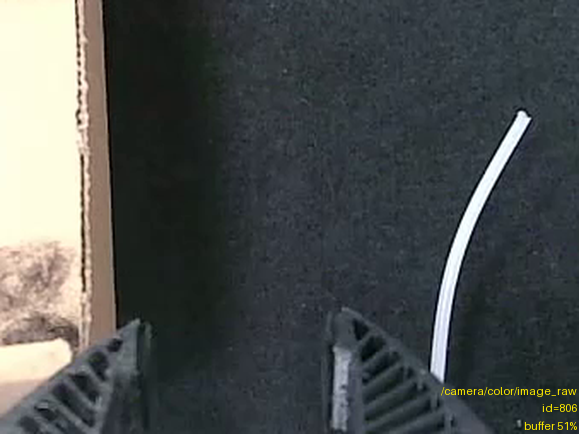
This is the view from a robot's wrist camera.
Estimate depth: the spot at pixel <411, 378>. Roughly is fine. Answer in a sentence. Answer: I'd estimate 12 cm.
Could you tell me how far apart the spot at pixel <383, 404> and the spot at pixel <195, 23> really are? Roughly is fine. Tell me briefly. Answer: Roughly 14 cm in a straight line.
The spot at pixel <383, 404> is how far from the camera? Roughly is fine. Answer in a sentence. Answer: The spot at pixel <383, 404> sits about 11 cm away.
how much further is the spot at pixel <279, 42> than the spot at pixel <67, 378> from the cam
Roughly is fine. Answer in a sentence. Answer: Depth difference is 11 cm.
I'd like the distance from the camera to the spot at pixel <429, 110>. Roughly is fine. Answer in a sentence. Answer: The spot at pixel <429, 110> sits about 21 cm away.
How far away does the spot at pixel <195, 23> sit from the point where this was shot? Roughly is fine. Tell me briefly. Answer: Roughly 22 cm from the viewpoint.
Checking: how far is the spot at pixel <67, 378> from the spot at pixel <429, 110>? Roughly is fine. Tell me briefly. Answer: Just about 13 cm.
